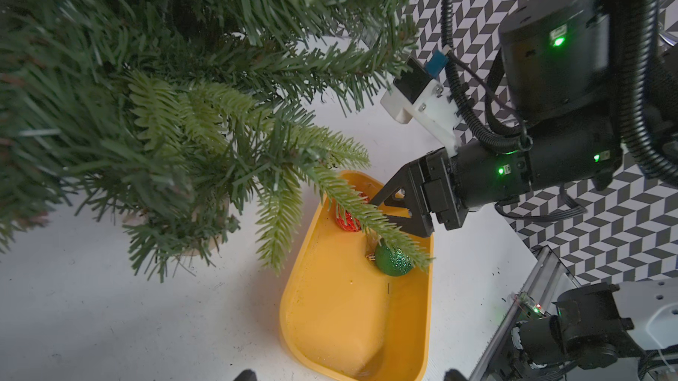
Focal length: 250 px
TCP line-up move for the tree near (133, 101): 72 millimeters to the left, then 85 millimeters up
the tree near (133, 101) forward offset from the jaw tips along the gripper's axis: 39 millimeters
